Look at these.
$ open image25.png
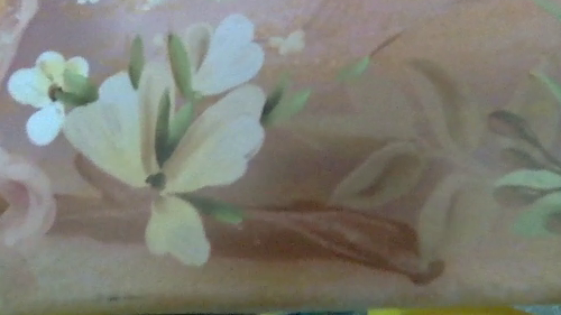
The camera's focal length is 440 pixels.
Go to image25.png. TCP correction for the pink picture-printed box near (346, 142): Right: 1.0 centimetres / up: 4.7 centimetres.
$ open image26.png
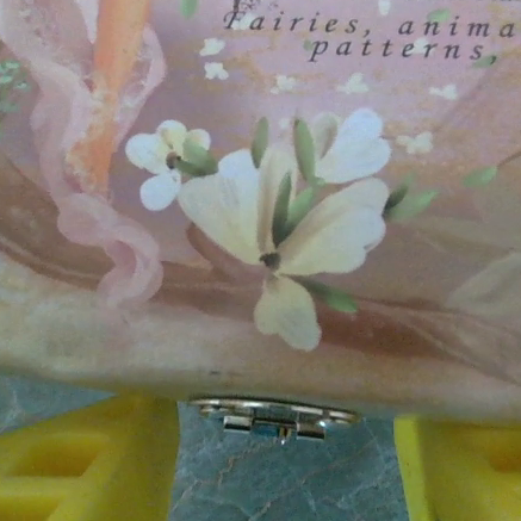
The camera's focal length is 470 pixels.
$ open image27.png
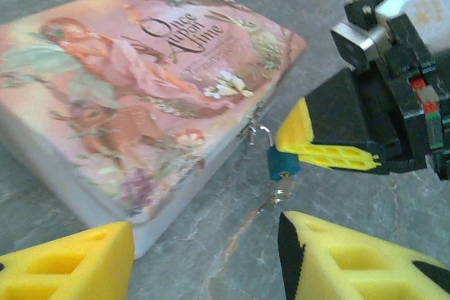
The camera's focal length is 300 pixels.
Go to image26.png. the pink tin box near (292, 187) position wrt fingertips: Right: 0.1 centimetres / up: 5.1 centimetres / back: 1.1 centimetres.
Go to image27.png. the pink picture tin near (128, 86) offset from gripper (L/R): Left: 5.2 centimetres.
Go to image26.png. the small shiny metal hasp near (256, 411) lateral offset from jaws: Left: 0.4 centimetres.
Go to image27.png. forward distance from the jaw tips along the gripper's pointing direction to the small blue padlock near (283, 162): 11.3 centimetres.
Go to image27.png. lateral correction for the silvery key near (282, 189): Right.
